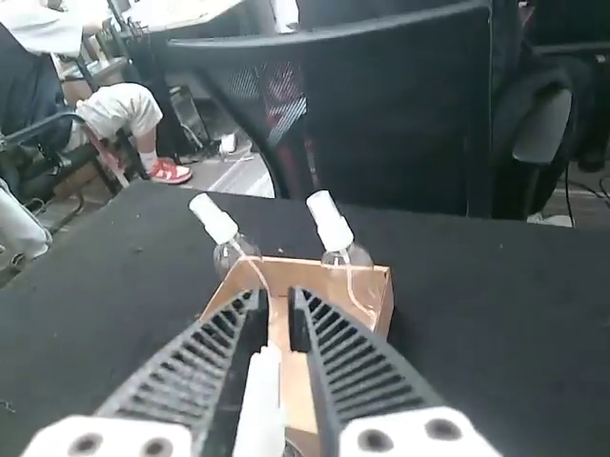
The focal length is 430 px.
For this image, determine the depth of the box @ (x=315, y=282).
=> Approximately 385 millimeters
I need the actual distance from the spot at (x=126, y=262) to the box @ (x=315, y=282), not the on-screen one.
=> Approximately 276 millimeters
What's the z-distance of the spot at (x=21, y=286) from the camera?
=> Approximately 548 millimeters
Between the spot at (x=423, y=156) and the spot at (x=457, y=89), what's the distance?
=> Approximately 107 millimeters
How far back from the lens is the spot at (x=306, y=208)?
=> Approximately 519 millimeters
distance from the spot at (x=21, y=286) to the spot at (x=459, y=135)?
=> Approximately 585 millimeters
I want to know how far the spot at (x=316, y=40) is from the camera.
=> Approximately 503 millimeters
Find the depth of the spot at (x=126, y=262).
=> Approximately 533 millimeters
